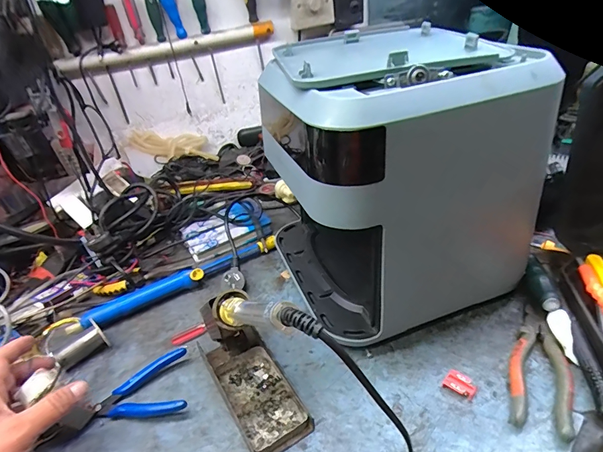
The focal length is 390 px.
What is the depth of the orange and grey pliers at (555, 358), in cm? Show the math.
Edges: (528, 304), (568, 441)
Actual span parallel to the image plane ≈ 15.6 cm
Apparent span = sqrt((568 - 528)^2 + (441 - 304)^2) = 143 px
Depth = focal length * actual span / apparent span = 390 * 15.6 / 143 = 42.5 cm
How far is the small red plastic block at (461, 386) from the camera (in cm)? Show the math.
Edges: (444, 377), (476, 392)
Actual span parallel to the image plane ≈ 3.8 cm
Apparent span = sqrt((476 - 444)^2 + (392 - 377)^2) = 35 px
Depth = focal length * actual span / apparent span = 390 * 3.8 / 35 = 42.3 cm
